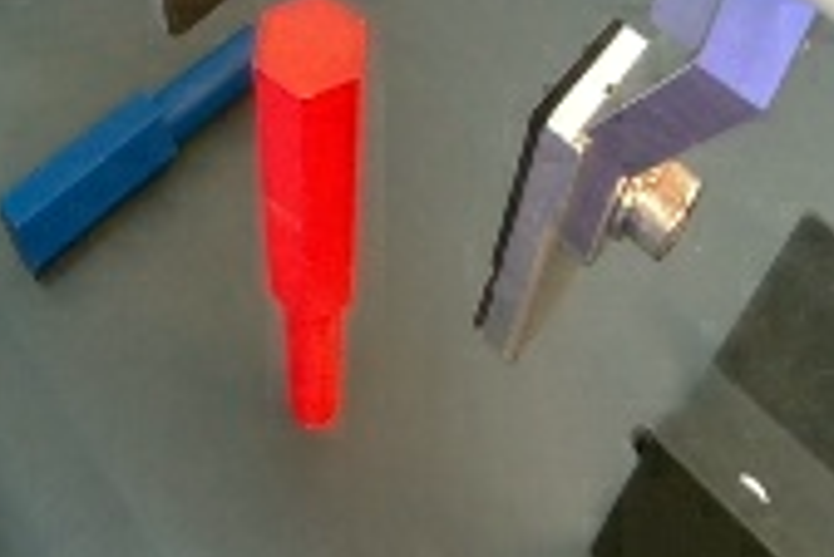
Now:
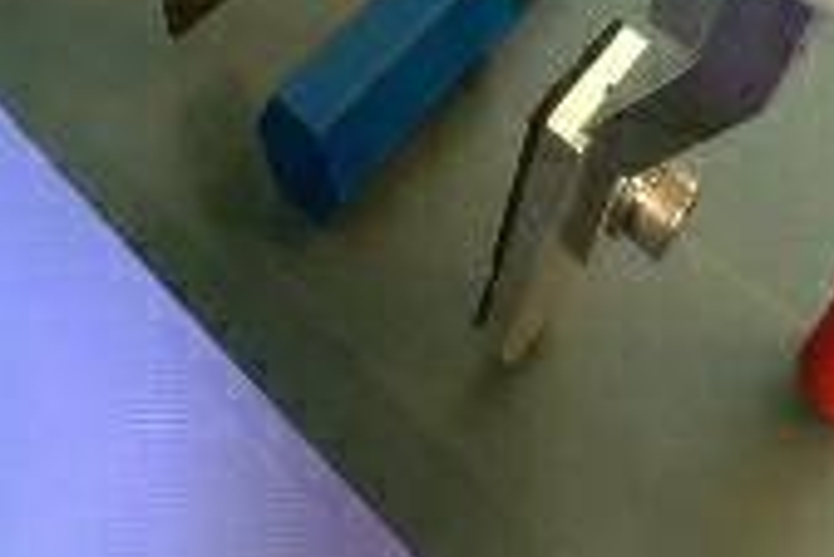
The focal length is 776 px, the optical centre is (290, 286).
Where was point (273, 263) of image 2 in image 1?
[2, 299]
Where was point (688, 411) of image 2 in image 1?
[215, 408]
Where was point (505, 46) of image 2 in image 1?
[184, 165]
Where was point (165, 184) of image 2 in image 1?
out of view
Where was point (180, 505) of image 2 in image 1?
out of view
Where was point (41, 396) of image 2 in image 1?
out of view
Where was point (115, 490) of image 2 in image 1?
out of view
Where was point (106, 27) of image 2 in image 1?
out of view
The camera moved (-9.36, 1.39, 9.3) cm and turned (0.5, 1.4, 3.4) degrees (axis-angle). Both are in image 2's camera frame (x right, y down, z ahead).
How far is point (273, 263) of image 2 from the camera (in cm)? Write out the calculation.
Match in image 1: (2, 299)
Lens distortion: small
Without the rotation = (2, 299) rotated by (-0.5, -1.4, -3.4) degrees = (-18, 324)
Parallax in x = -18 - 273 = -291 px
Pixels from centre = -18 - 290 = -308 px
Depth = (focal length * move right - pixels from centre * move ahead) / parallax = (776 * (-9.36) - (-308) * 9.3) / (-291) = (-7263.36 - (-2864.4)) / (-291) = -4398.96 / (-291) = 15.1 cm
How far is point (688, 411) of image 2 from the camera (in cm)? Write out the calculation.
Match in image 1: (215, 408)
Lens distortion: small, but non-square pixels can throw off triangulation
Depth ≈ 13.2 cm
